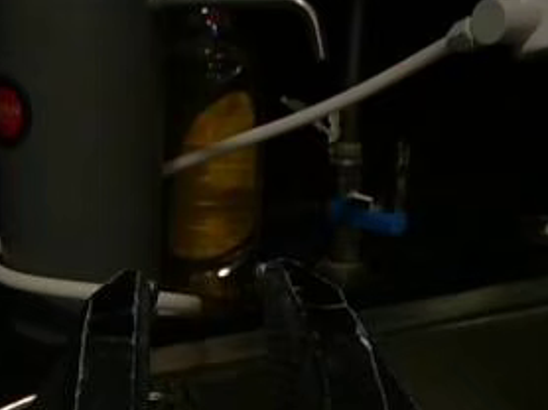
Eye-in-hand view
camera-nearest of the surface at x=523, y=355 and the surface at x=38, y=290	the surface at x=38, y=290
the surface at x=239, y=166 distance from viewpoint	63.6 cm
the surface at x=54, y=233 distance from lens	51.2 cm
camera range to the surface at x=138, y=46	51.5 cm
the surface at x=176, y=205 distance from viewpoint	62.7 cm
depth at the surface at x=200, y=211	63.2 cm
